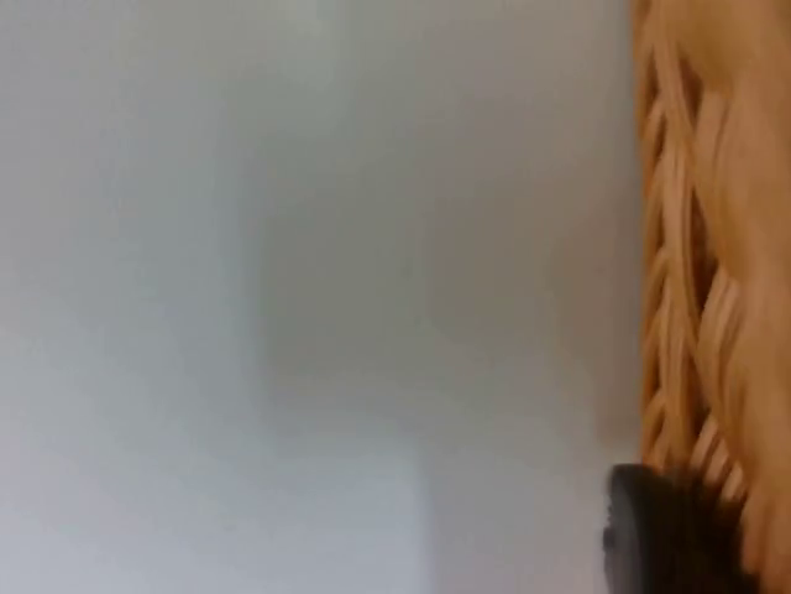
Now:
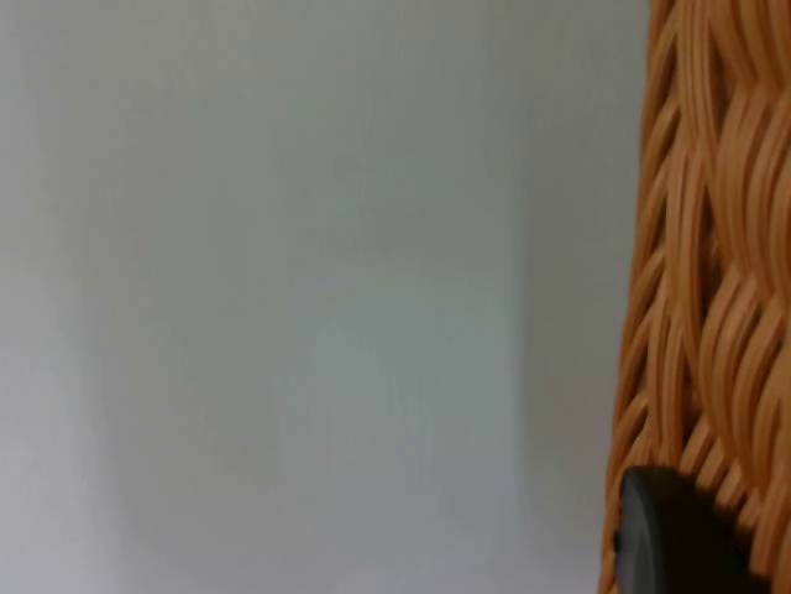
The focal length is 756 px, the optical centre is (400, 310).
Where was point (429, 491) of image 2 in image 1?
out of view
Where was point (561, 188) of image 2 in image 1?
out of view
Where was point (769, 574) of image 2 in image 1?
on the gripper
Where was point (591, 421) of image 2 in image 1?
out of view
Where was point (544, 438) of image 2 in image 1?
out of view
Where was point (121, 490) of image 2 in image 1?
out of view
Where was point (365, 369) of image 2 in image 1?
out of view
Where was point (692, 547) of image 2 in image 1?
on the gripper
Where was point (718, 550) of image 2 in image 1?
on the gripper
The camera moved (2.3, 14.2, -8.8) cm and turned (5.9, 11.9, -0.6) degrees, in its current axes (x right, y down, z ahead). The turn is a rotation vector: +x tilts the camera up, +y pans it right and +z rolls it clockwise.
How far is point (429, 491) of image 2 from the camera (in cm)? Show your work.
Match in image 1: out of view, so can't triangulate
Depth by eye ~ 28.1 cm
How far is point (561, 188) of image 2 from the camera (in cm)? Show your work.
Match in image 1: out of view, so can't triangulate
Depth by eye ~ 28.1 cm
